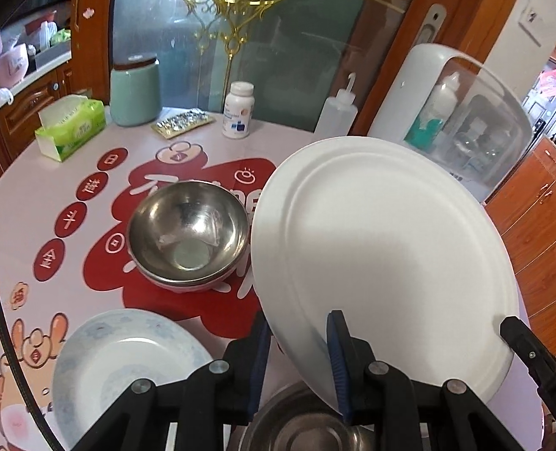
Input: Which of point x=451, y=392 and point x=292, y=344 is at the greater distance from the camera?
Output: point x=292, y=344
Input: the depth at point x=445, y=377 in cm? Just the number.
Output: 12.1
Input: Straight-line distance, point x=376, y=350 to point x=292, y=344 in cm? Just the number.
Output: 5.5
